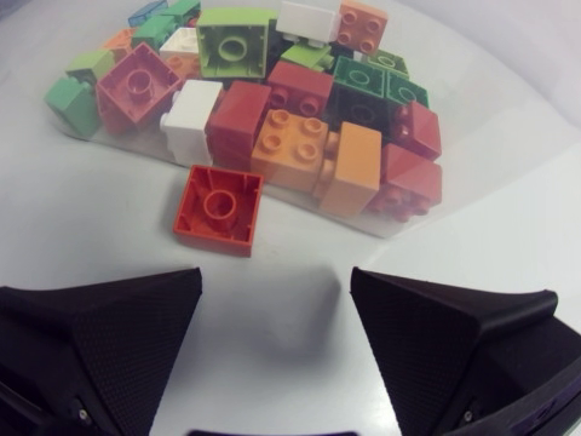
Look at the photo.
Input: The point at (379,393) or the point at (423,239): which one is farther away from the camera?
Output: point at (423,239)
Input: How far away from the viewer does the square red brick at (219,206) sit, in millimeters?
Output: 115
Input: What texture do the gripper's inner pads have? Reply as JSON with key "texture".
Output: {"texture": "fine grid"}
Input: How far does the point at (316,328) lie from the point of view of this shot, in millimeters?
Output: 116
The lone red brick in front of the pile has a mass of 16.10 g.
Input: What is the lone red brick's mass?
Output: The lone red brick has a mass of 16.10 g.
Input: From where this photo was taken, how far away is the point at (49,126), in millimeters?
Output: 135
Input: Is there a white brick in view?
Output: Yes, there is.
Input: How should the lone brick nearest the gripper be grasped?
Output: Gently, by two opposite sides.
